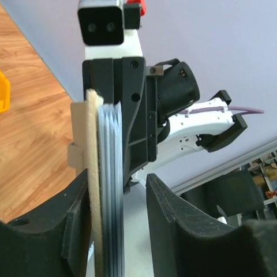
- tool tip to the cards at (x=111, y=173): 1.5 inches.
